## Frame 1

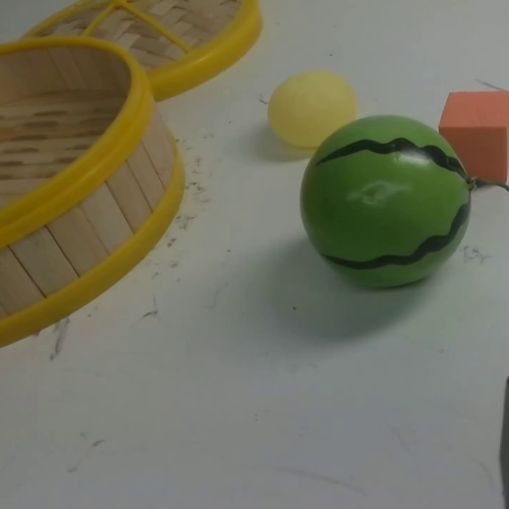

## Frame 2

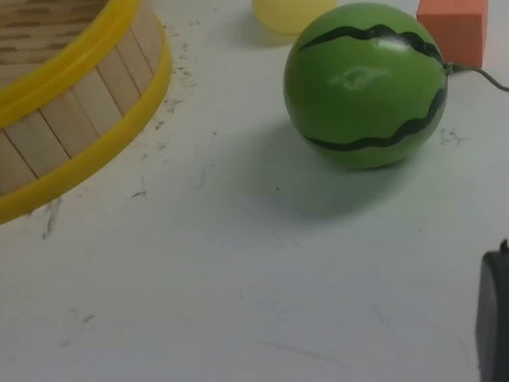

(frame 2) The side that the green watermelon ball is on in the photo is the right.
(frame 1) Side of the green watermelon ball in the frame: right.
